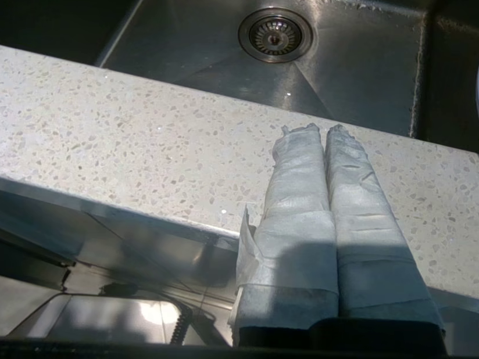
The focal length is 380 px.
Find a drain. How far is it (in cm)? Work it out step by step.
Location: (274, 29)
Opposite edges: (238, 35), (311, 35)
Size in the image = 311 - 238 = 73 px
True size ≈ 12.3 cm
Depth = focal length · true size / size in the image = 380 · 12.3 / 73 = 64.0 cm
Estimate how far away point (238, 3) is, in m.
0.67
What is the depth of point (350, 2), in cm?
67.2
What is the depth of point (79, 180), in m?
0.24
